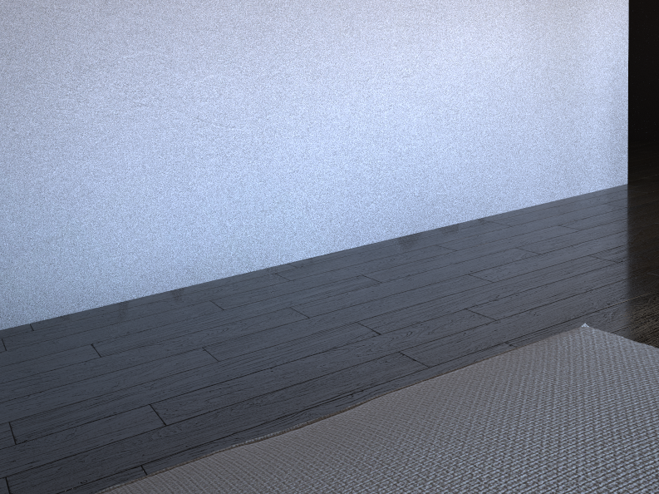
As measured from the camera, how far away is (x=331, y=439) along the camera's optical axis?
88cm

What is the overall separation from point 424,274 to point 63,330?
1.33m

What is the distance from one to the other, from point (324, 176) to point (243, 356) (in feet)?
4.01

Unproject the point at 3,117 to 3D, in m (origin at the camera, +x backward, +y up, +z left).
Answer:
(-2.57, 0.45, 1.13)

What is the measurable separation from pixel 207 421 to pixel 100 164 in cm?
132

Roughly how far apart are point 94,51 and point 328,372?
59.1 inches

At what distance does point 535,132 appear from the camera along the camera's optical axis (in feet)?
12.3

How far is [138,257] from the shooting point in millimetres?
2876

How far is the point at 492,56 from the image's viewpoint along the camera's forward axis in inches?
140

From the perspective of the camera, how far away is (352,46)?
10.4 feet

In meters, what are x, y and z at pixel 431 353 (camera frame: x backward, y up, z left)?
(-2.07, -0.30, -0.29)

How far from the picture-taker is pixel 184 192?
2.92 meters

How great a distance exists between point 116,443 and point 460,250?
1792 millimetres

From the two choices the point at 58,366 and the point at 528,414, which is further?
the point at 58,366

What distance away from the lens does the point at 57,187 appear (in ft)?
8.83

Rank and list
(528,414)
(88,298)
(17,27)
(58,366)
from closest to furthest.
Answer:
(528,414) < (58,366) < (17,27) < (88,298)

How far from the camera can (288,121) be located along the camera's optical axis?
10.1 feet

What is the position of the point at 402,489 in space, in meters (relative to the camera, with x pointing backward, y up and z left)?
(-0.72, -0.24, -0.07)

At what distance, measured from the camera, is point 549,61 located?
3.72 meters

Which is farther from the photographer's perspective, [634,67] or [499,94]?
[634,67]

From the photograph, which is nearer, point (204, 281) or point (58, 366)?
point (58, 366)

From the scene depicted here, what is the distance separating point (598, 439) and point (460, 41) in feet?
9.60

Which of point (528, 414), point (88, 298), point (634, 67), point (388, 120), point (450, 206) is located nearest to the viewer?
point (528, 414)
